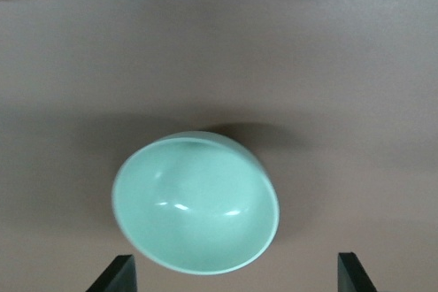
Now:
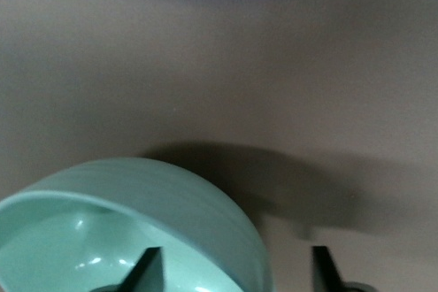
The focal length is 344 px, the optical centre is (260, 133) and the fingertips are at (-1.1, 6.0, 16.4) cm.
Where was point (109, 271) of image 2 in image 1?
[171, 212]
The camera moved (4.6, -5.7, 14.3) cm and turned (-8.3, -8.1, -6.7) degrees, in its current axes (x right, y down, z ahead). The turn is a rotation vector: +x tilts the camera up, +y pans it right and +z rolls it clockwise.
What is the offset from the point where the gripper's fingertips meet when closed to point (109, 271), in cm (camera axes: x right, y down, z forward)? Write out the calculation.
In image 1: (171, 212)
Lens distortion: small
Without the rotation = (171, 212) rotated by (8.3, 8.1, 6.7) degrees = (217, 152)
Shift in y = 152 - 271 = -119 px
Pixels from centre = 152 - 133 = 19 px
Depth = (focal length * move down - pixels from centre * move ahead) / shift = (344 * (-5.7) - 19 * 14.3) / (-119) = (-1960.8 - 271.7) / (-119) = -2232.5 / (-119) = 18.8 cm
Right of the camera = (x - centre x) * depth / focal length = (109 - 260) * 18.8 / 344 = -8.3 cm
Down from the camera = (y - centre y) * depth / focal length = (271 - 133) * 18.8 / 344 = 7.5 cm
From the fingertips = (right, down, depth) - fingertips = (-8.3, 7.5, 18.8) - (-1.1, 6.0, 16.4) = (-7.2, 1.5, 2.4) cm
Between the fingers? no
